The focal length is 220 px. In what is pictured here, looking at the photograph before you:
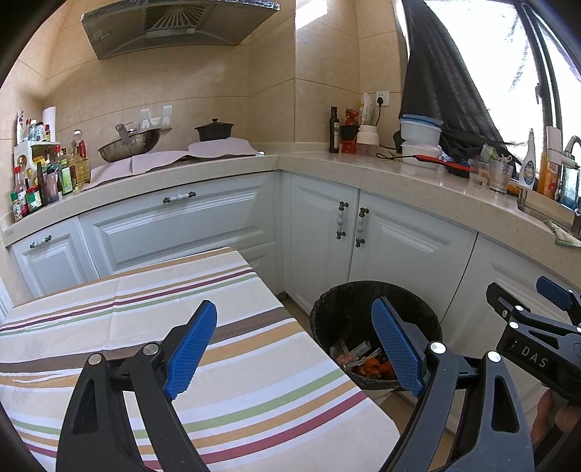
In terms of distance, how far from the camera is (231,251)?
508 mm

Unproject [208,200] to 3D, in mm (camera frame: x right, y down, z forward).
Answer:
(-311, -157, 757)

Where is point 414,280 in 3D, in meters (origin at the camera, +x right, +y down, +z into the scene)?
(0.310, 0.095, 0.508)

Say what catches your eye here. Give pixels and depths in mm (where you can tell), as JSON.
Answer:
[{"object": "wok", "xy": [129, 145], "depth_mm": 632}, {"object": "striped table", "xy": [145, 326], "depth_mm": 278}, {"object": "range hood", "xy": [174, 25]}]

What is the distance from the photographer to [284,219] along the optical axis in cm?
96.3

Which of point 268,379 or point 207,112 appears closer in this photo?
point 268,379

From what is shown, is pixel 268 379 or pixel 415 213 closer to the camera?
pixel 268 379

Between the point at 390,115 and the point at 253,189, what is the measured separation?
0.79 meters

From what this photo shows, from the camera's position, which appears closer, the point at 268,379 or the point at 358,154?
the point at 268,379

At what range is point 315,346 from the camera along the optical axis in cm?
26.9

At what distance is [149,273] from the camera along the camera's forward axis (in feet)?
1.35

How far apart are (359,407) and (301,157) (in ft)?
2.35

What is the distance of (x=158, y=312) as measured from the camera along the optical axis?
0.31 metres

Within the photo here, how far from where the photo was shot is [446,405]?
0.04m

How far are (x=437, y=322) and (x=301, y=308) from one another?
0.83 metres

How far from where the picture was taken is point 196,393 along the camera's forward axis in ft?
0.64

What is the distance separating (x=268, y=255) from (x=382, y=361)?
27.20 inches

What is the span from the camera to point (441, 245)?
42.4 cm
